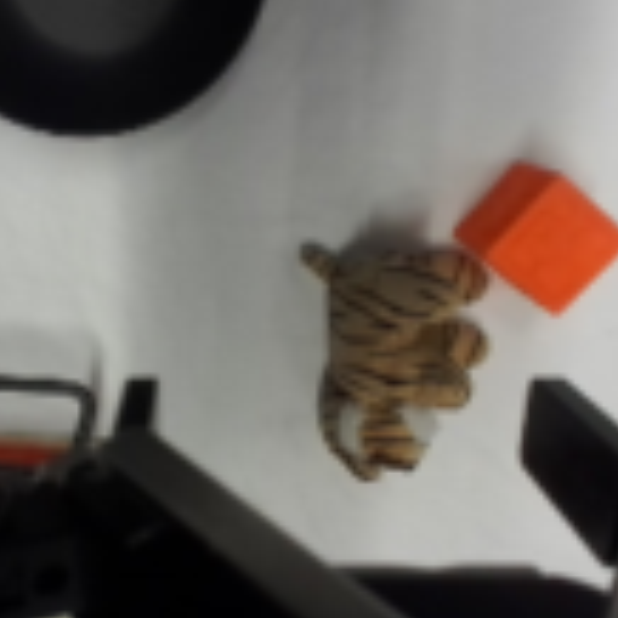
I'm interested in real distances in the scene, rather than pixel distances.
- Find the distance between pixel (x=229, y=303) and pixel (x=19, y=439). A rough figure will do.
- 16 cm.
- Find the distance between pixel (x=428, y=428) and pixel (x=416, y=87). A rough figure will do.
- 19 cm.
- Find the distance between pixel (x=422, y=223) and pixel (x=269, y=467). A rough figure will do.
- 18 cm.
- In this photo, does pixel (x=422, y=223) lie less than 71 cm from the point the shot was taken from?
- Yes.
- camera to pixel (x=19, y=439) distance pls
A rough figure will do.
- 42 cm.
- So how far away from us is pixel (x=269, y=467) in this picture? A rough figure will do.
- 45 cm.
